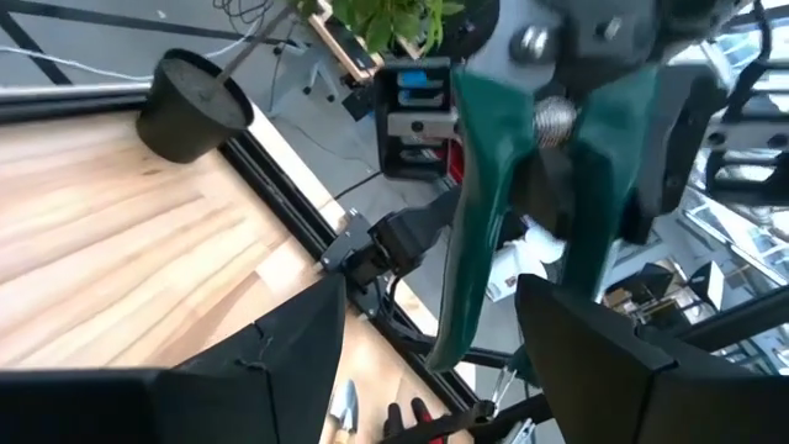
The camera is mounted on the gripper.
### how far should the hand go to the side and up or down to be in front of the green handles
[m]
right: 0.011 / up: 0.013

